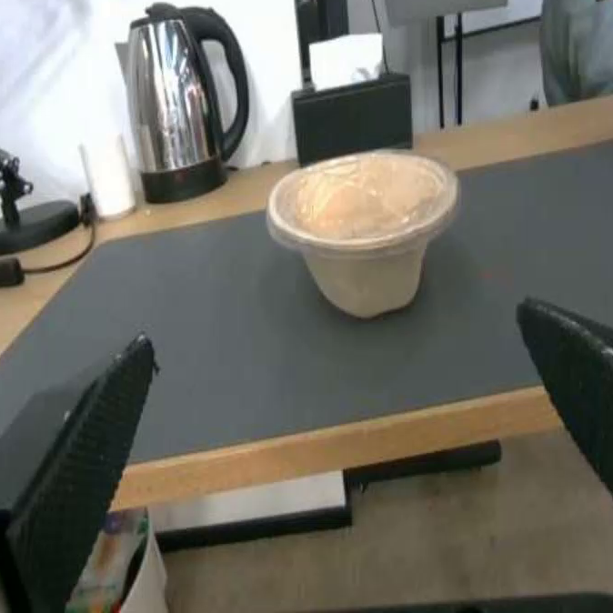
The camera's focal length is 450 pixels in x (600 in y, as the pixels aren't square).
1. In this image, is the steel kettle at pixel (185, 145) narrower than 4 inches?
No.
2. Which is closer to the camera if you compare the steel kettle at pixel (185, 145) and the bowl at pixel (360, 214)?
bowl
